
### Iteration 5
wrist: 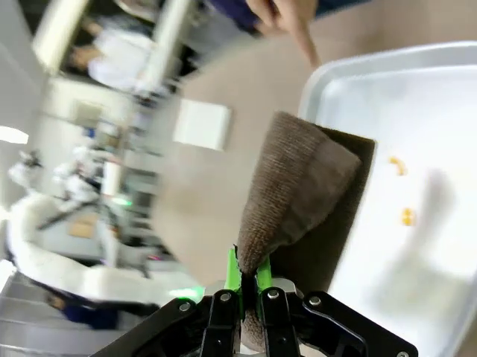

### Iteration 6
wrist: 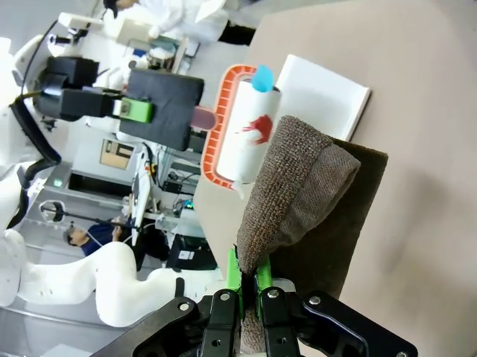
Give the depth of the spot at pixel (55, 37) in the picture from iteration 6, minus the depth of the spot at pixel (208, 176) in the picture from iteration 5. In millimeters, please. -413 millimeters
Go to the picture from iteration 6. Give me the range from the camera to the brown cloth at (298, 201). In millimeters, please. 121 millimeters

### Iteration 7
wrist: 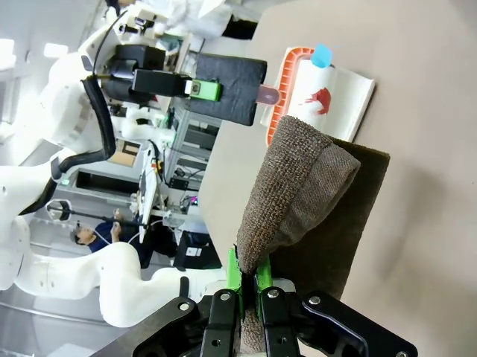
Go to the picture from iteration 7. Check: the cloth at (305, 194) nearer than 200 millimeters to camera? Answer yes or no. yes

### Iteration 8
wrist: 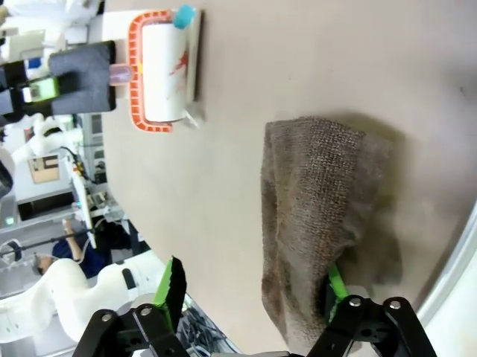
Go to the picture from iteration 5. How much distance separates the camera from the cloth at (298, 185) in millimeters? 117 millimeters
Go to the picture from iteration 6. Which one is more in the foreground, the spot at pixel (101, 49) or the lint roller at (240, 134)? the lint roller at (240, 134)
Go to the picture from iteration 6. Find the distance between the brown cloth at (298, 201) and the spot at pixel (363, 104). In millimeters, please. 253 millimeters
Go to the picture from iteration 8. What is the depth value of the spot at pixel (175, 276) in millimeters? 132 millimeters
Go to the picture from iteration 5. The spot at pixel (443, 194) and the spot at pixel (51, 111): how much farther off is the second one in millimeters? 4120 millimeters
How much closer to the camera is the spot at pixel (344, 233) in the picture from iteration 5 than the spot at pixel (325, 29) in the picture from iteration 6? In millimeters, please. 278 millimeters
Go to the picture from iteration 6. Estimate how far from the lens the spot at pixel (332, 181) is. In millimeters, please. 120 millimeters
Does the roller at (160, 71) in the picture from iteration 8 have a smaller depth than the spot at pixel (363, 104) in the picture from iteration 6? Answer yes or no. yes
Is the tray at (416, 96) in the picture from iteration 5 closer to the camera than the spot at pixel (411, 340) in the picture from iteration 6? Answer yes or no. no
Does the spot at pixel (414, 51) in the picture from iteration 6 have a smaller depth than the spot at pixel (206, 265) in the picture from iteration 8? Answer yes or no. yes
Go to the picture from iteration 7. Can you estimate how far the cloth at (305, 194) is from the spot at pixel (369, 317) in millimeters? 209 millimeters
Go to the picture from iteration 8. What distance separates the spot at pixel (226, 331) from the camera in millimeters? 369 millimeters
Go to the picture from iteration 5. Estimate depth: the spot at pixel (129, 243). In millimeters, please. 2175 millimeters
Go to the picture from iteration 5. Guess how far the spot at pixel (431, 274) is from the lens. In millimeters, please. 219 millimeters
